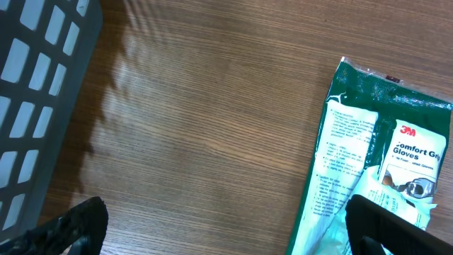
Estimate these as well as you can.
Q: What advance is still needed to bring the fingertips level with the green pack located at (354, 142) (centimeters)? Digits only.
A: 12.8
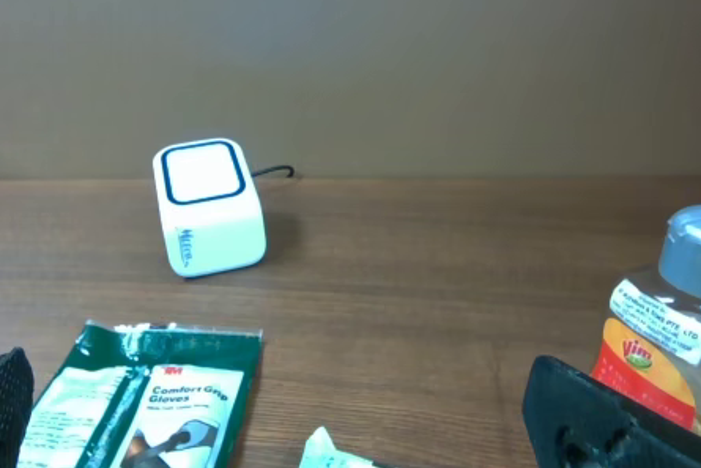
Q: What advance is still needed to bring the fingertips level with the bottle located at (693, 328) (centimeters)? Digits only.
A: 9.0
